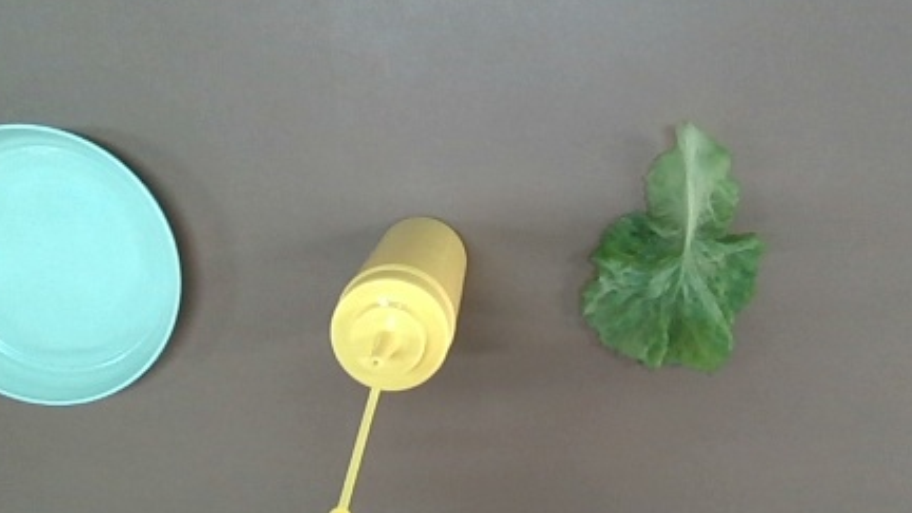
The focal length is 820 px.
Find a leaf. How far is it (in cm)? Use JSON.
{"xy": [674, 281], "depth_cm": 55.8}
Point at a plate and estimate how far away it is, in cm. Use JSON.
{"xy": [36, 254], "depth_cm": 57.8}
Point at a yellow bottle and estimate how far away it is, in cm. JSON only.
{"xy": [391, 328], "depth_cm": 41.0}
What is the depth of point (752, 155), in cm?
55.3
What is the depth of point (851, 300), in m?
0.577
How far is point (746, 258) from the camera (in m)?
0.562
